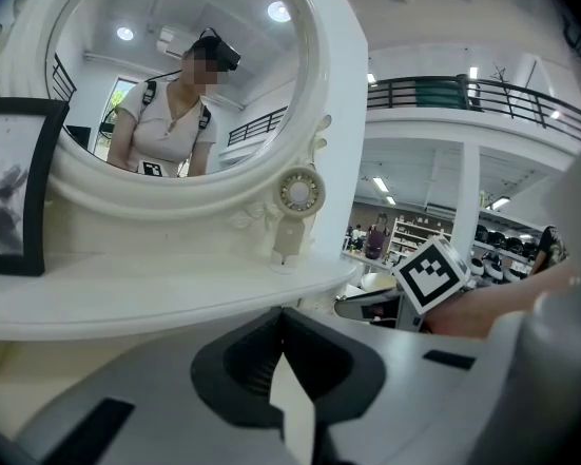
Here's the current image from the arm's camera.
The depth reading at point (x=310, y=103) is 26.3 centimeters.
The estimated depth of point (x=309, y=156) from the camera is 30.6 centimeters.
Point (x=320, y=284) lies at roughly 21.2 centimeters from the camera.
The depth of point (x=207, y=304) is 12.0 centimeters.
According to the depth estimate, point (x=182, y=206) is 15.8 centimeters from the camera.
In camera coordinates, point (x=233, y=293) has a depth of 14.7 centimeters.
